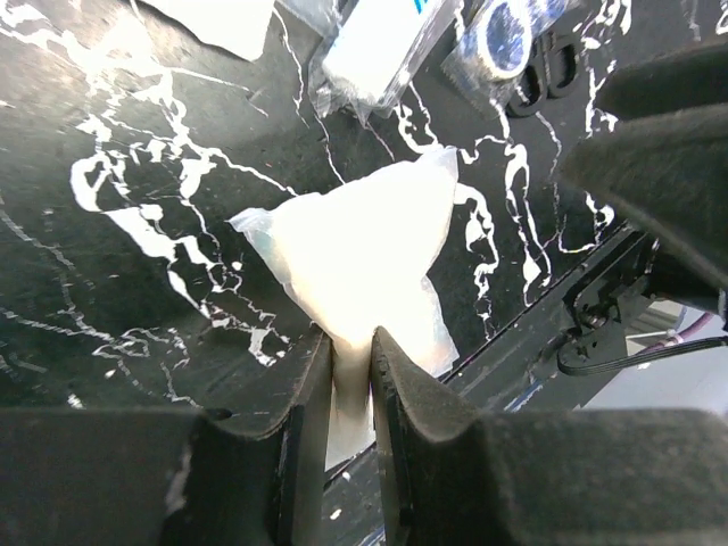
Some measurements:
what is distance of pixel <527, 276> to the camera Approx. 0.300 metres
Tell me the distance between pixel <602, 127> and pixel <399, 22>. Approx. 0.187 metres
What's the camera's distance to pixel <122, 402>? Approx. 0.199 metres
Out of pixel <546, 108> and pixel <295, 125>, which one is the farther away? Pixel <546, 108>
between pixel <399, 22> and pixel <602, 127> which is further from camera Pixel <602, 127>
Tell me the distance between pixel <407, 257> and pixel <295, 125>. Approx. 0.100 metres
Tell me the distance from the camera to pixel <407, 257>. Approx. 0.135 metres
Based on this photo, what's the distance between pixel <122, 402> and pixel <546, 108>? Approx. 0.280 metres
